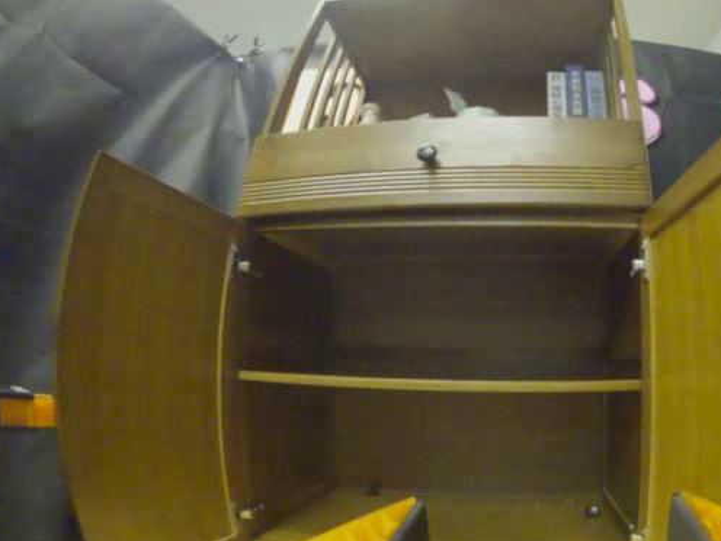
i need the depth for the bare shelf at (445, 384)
Around 0.538 meters.

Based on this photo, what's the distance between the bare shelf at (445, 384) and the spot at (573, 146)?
Straight line: 0.376 meters.

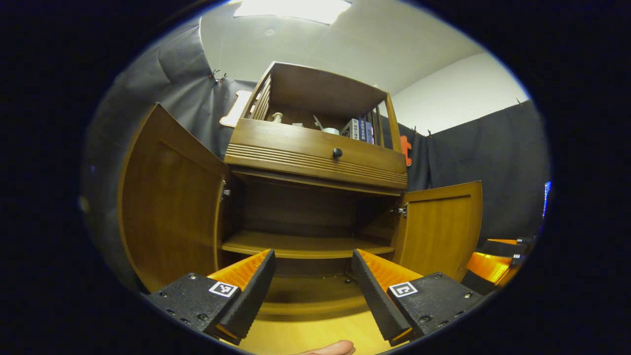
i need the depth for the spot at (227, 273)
Around 0.076 meters.

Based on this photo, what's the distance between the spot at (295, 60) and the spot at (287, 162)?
Straight line: 1.025 meters.

